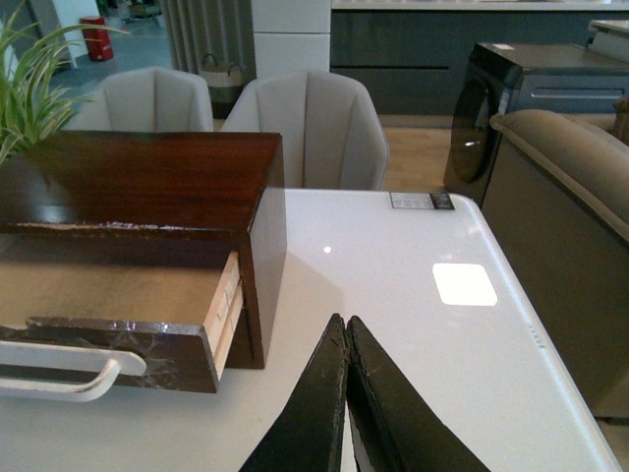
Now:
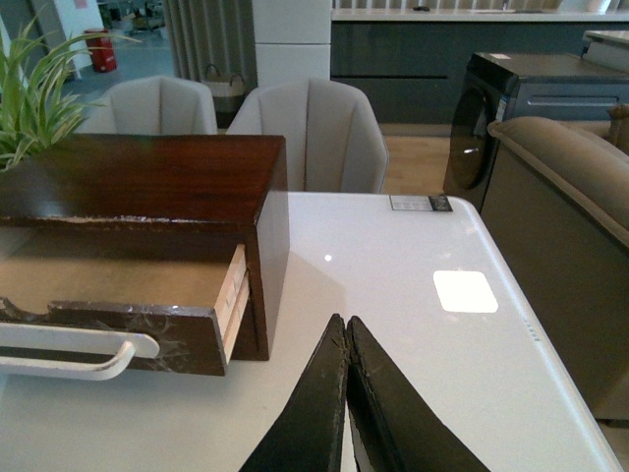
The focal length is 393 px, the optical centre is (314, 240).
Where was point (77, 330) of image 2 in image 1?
[58, 348]
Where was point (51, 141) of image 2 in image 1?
[39, 137]
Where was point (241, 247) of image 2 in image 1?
[234, 255]
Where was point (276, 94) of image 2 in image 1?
[274, 87]
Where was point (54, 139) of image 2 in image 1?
[43, 135]
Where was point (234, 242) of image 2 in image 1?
[227, 249]
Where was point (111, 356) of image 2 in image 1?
[95, 374]
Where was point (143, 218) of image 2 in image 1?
[130, 225]
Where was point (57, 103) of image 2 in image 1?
[45, 97]
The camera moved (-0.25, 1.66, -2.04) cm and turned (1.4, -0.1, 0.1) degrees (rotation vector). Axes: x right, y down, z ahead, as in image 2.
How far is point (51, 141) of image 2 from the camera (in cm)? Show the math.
Match in image 1: (39, 137)
Lens distortion: small
Without the rotation = (39, 137) rotated by (-1.4, 0.1, -0.1) degrees = (42, 148)
Parallax in x = 42 - 51 = -9 px, too small to triangulate
Estimated depth ≈ 69.8 cm
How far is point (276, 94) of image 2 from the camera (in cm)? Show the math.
Match in image 1: (274, 87)
Lens distortion: small
Without the rotation = (274, 87) rotated by (-1.4, 0.1, -0.1) degrees = (275, 98)
Parallax in y = 98 - 94 = 4 px, too small to triangulate
Estimated depth ≈ 107.1 cm
